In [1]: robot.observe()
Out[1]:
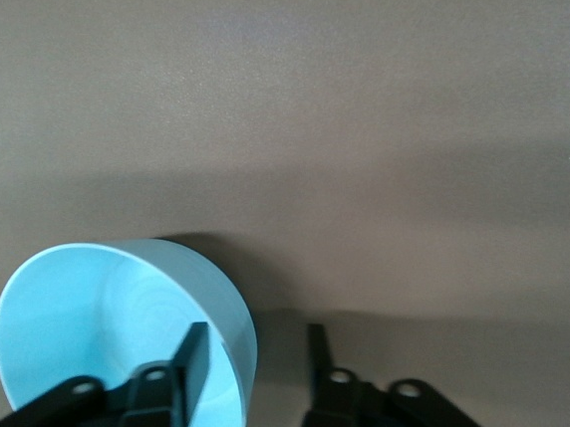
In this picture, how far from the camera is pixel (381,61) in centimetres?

14.4 cm

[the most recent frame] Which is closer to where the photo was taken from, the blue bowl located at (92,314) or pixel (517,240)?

Pixel (517,240)

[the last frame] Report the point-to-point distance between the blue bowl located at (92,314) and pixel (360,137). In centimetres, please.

16.4 cm

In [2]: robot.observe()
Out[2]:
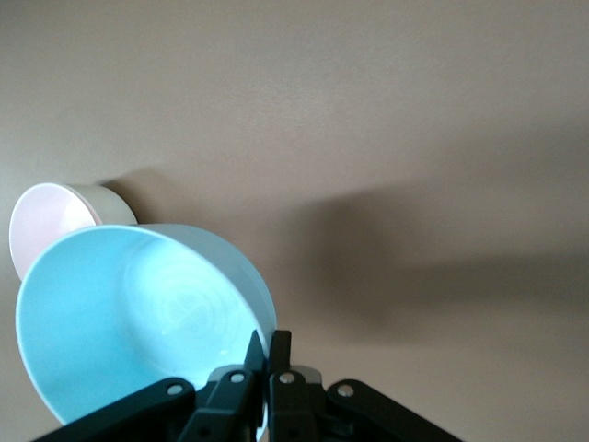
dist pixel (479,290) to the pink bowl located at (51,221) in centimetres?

39.9 cm

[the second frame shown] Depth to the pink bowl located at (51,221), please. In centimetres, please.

36.5 cm

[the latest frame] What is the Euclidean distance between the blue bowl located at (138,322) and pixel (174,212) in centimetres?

14.9 cm

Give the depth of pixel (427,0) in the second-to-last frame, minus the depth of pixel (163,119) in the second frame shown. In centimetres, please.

-17.2 cm

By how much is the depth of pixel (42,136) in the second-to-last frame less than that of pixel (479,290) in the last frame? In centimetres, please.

4.2 cm

